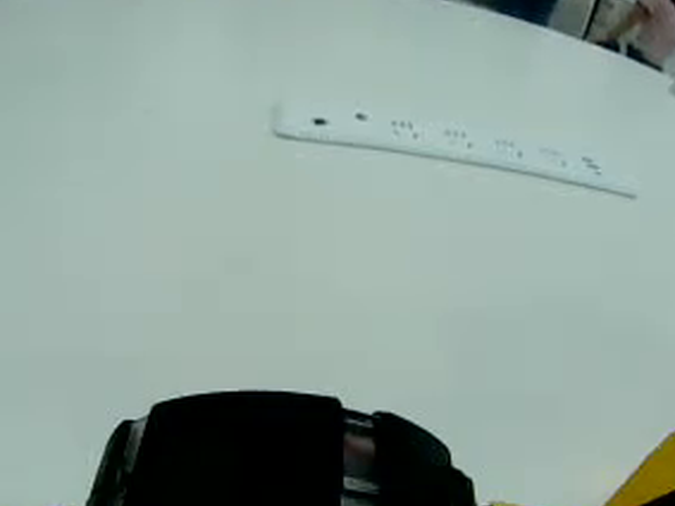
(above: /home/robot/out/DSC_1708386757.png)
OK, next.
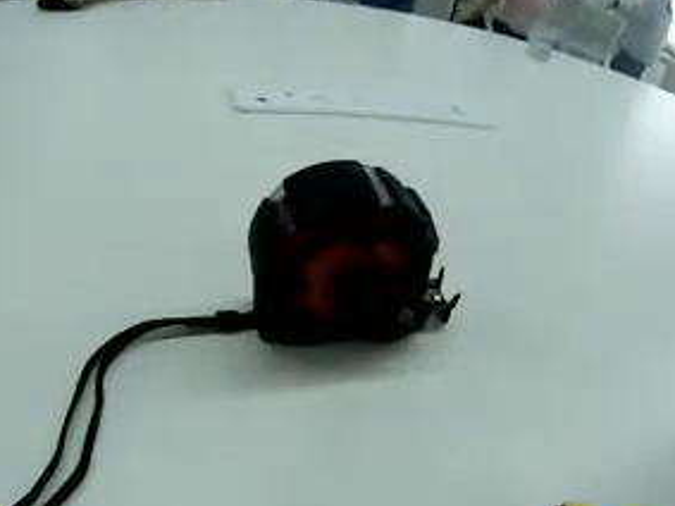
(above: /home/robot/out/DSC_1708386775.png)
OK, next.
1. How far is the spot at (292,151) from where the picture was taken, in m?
About 0.406m.
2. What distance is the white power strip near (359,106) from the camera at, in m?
The depth is 0.518m.
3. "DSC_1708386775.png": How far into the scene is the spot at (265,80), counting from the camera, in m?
0.530m, roughly.
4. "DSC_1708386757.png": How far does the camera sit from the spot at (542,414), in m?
Around 0.194m.
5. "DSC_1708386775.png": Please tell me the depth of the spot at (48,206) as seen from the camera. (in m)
I'd say 0.293m.
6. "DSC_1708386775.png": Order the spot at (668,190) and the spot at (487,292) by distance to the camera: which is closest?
The nearer one is the spot at (487,292).
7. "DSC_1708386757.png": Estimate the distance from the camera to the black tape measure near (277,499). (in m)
That's 0.068m.
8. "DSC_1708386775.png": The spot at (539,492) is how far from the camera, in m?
0.205m or so.
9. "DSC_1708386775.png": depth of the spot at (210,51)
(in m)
It's 0.585m away.
